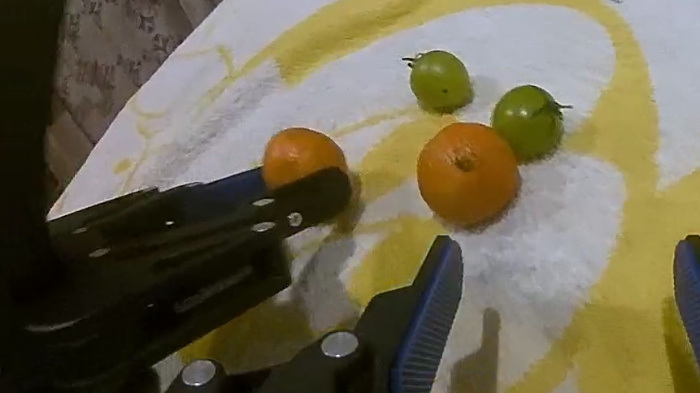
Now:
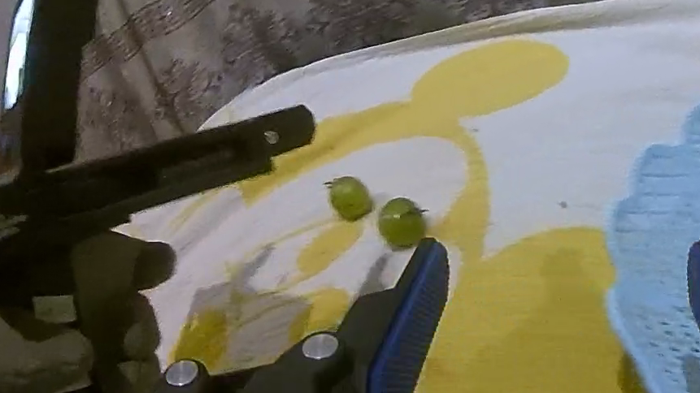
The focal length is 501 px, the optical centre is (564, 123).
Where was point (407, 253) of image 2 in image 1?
[536, 169]
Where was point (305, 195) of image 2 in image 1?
[372, 74]
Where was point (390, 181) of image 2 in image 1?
[500, 60]
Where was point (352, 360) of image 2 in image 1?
on the gripper
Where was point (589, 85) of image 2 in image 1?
out of view
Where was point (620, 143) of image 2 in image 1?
out of view
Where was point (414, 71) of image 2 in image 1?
out of view
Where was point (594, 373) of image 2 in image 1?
out of view
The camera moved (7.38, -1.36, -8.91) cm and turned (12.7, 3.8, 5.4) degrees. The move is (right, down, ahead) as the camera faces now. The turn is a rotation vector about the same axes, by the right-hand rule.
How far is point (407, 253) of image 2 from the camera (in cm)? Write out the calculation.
Same point in image 1: (536, 169)
Lens distortion: too large to triangulate
Estimated depth ≈ 28.7 cm
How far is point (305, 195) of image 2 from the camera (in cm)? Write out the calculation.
Same point in image 1: (372, 74)
Lens distortion: too large to triangulate
Estimated depth ≈ 35.4 cm
